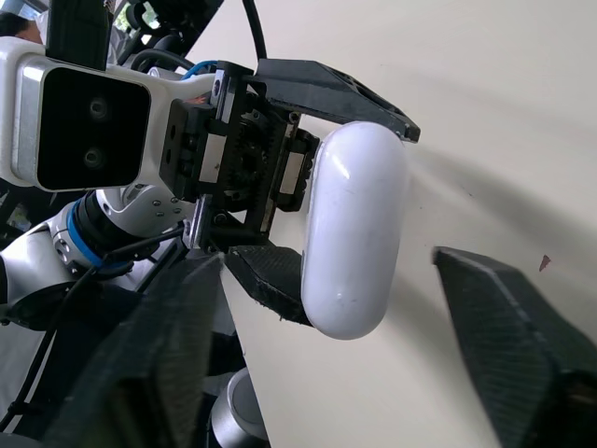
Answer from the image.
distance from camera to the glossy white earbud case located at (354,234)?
roughly 7.8 cm
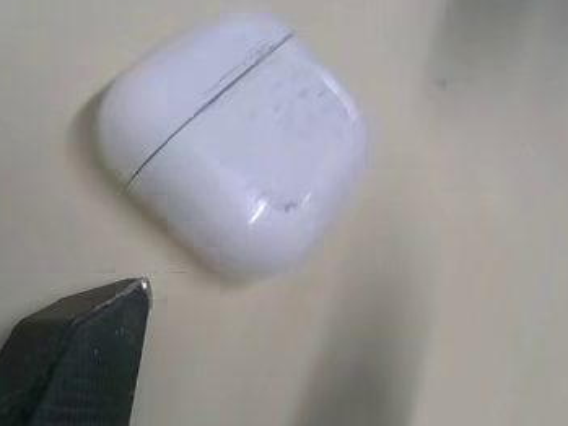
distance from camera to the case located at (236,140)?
roughly 10.6 cm
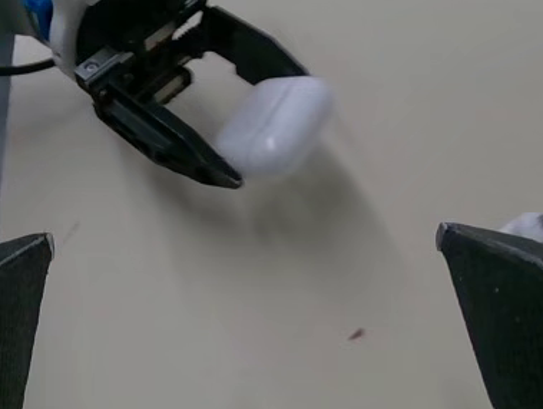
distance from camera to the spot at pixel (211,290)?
roughly 25.5 cm
